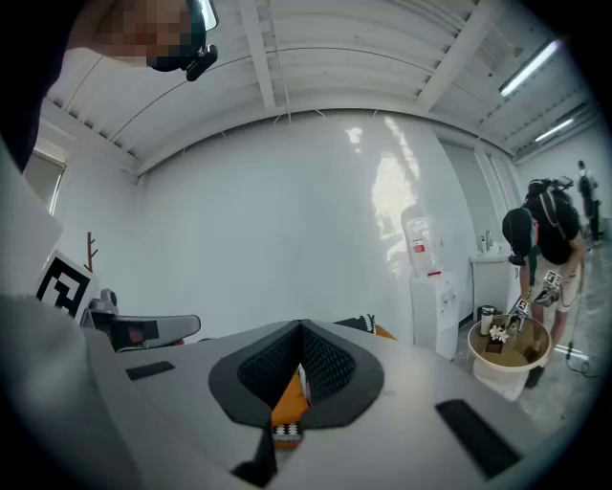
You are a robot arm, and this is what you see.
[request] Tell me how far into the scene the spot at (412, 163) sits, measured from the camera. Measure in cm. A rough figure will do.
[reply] 112 cm.
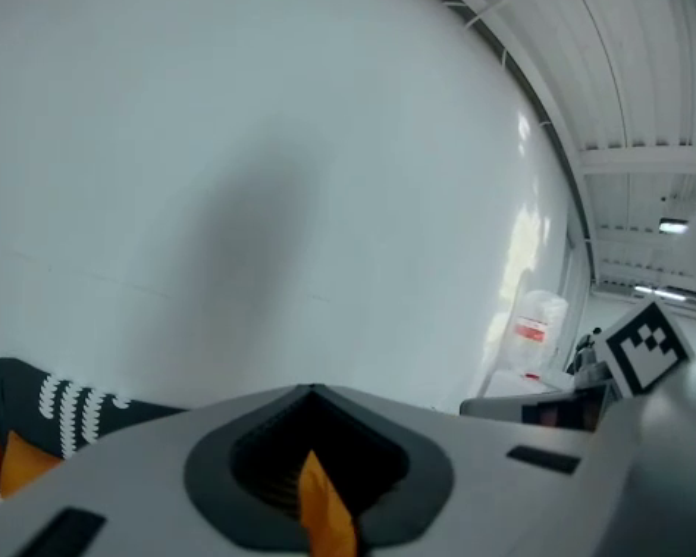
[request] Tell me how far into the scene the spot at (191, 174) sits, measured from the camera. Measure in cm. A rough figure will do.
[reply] 36 cm.
